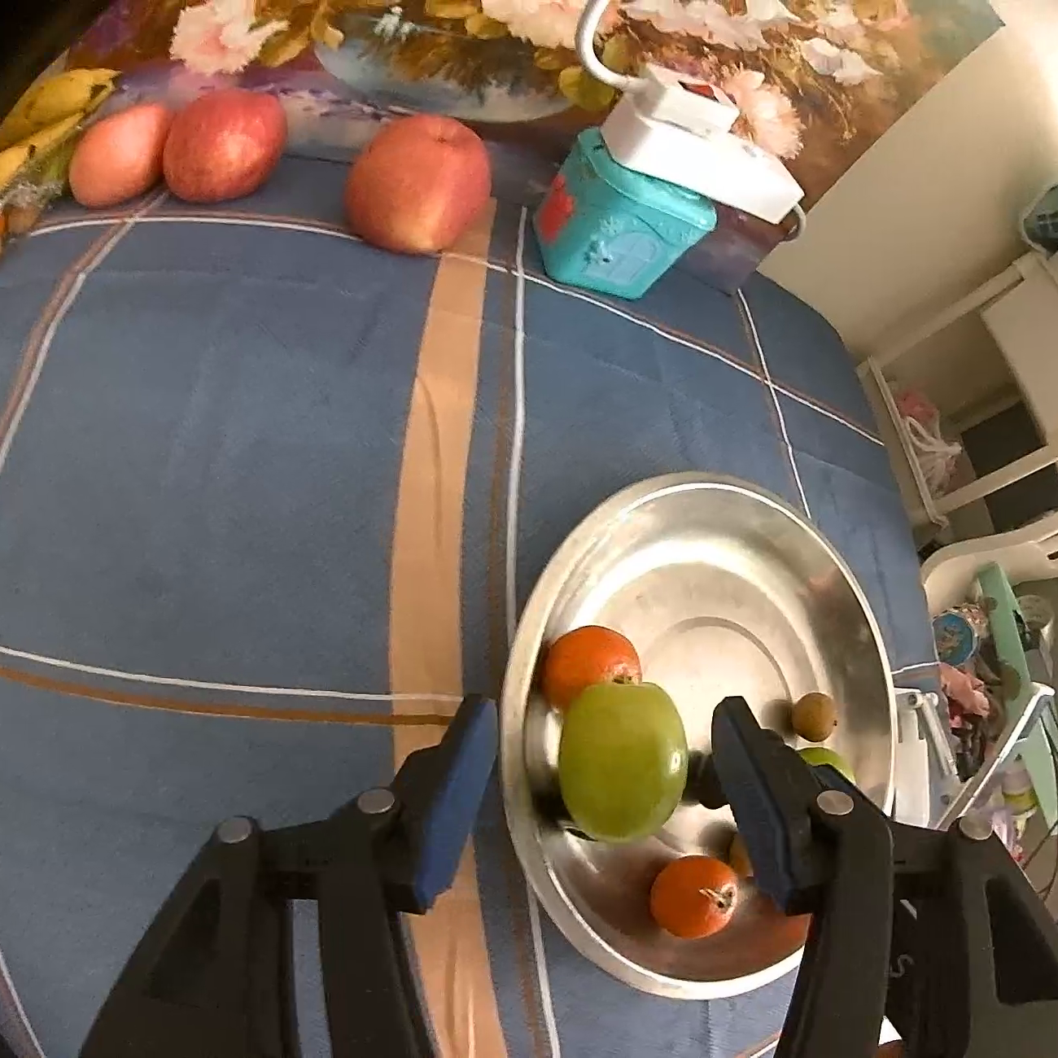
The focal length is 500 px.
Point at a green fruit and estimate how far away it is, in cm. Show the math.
Location: (624, 736)
Edges: (558, 762), (687, 762)
Apparent size = 687 − 558 = 129 px
Real size ≈ 3.8 cm
Distance from the camera = focal length × real size / apparent size = 500 × 3.8 / 129 = 14.7 cm
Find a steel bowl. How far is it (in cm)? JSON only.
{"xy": [728, 592], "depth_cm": 24.9}
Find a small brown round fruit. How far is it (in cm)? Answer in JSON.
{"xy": [815, 714], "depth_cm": 23.3}
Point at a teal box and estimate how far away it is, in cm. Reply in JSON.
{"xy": [611, 225], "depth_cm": 22.3}
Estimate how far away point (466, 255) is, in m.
0.229
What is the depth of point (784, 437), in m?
0.329
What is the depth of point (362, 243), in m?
0.197
